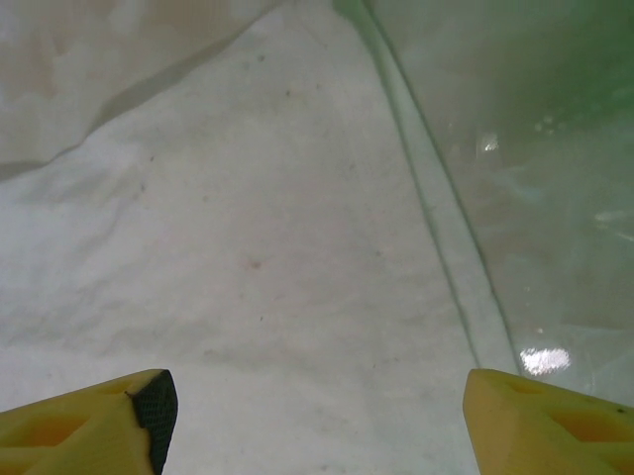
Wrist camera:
The camera is separated from the point at (374, 185) by 14.8 cm.
Looking through the camera, the point at (332, 294) is about 16.5 cm away.
In this image, the depth of the point at (520, 18) is roughly 12.3 cm.
Between the point at (160, 453) and the point at (605, 63), the one more in the foreground is the point at (160, 453).
By my estimate, the point at (38, 219) is 18.8 cm from the camera.
Seen from the camera, the point at (427, 31) lies at a depth of 12.9 cm.
